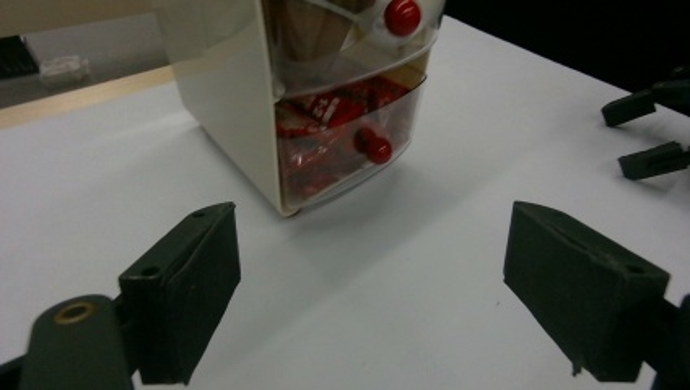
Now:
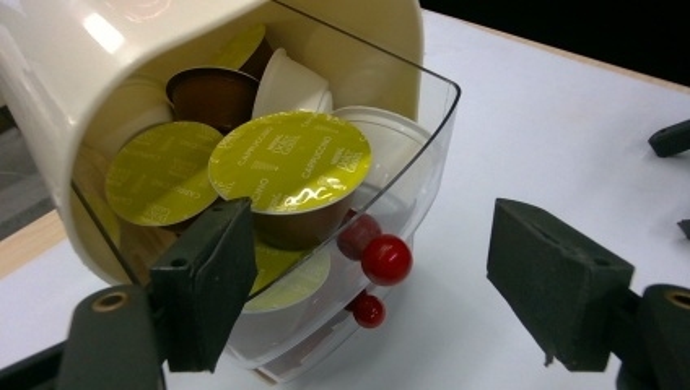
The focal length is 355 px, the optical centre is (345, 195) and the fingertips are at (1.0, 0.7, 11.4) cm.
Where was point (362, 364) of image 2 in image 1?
[357, 222]
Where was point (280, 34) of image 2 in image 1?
out of view
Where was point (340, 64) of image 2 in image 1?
out of view
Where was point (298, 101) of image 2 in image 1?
out of view
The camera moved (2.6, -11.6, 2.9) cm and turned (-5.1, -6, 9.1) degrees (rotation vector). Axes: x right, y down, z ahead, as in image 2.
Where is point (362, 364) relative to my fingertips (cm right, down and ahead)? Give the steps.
In image 1: (357, 222)
Lens distortion: small
With the camera's turn undone = (357, 222) rotated by (5.1, 6, -9.1) degrees = (396, 185)
Parallax in y = 185 - 364 = -179 px
Pixels from centre = 185 - 195 = -10 px
Depth = (focal length * move down - pixels from centre * move ahead) / parallax = (355 * (-11.6) - (-10) * 2.9) / (-179) = (-4118 - (-29)) / (-179) = -4089 / (-179) = 22.8 cm
Right of the camera = (x - centre x) * depth / focal length = (362 - 345) * 22.8 / 355 = 1.1 cm
Down from the camera = (y - centre y) * depth / focal length = (364 - 195) * 22.8 / 355 = 10.9 cm
From the fingertips = (right, down, depth) - fingertips = (1.1, 10.9, 22.8) - (1.0, 0.7, 11.4) = (0.1, 10.2, 11.4) cm
Between the fingers? no
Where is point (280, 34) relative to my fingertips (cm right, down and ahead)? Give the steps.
In image 1: out of view, so can't triangulate
Depth: about 17.7 cm
Right of the camera = (x - centre x) * depth / focal length = (280 - 345) * 17.7 / 355 = -3.2 cm
Down from the camera = (y - centre y) * depth / focal length = (34 - 195) * 17.7 / 355 = -8.0 cm
From the fingertips = (right, down, depth) - fingertips = (-3.2, -8.0, 17.7) - (1.0, 0.7, 11.4) = (-4.2, -8.7, 6.3) cm
Between the fingers? no
